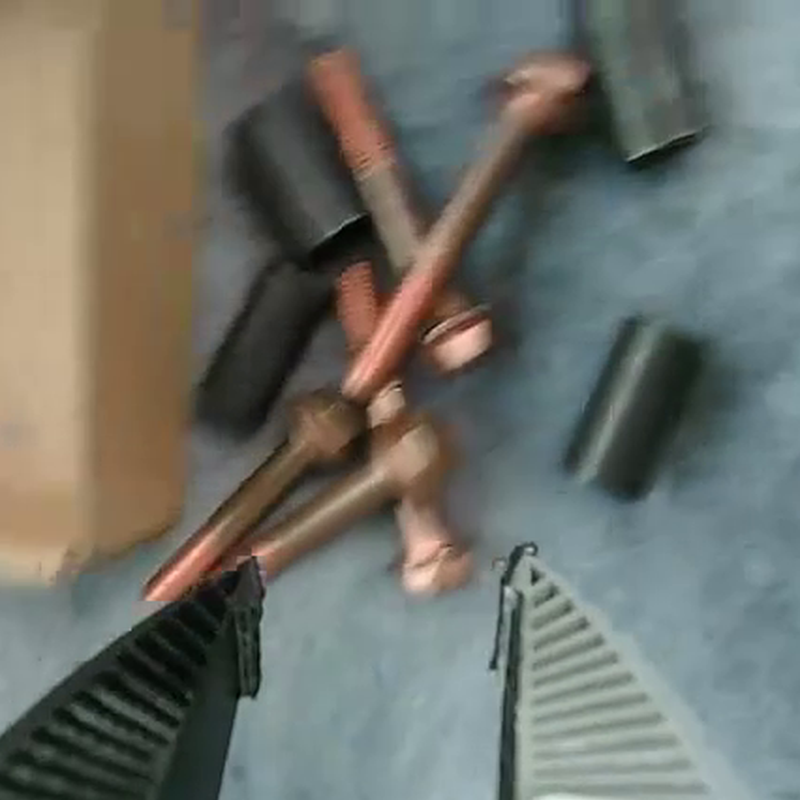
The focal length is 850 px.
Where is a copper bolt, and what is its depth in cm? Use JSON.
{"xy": [455, 338], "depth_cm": 18.0}
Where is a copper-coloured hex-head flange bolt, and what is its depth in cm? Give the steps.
Pixel: (547, 83)
Edges: (345, 374), (571, 55)
Span in the image = √((571 - 345)² + (374 - 55)²) = 391 px
True span ≈ 7.8 cm
Distance = focal length × true span / span in the image = 850 × 7.8 / 391 = 17.0 cm
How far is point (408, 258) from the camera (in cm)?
18.5
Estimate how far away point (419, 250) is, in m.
0.183
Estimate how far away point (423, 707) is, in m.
0.208
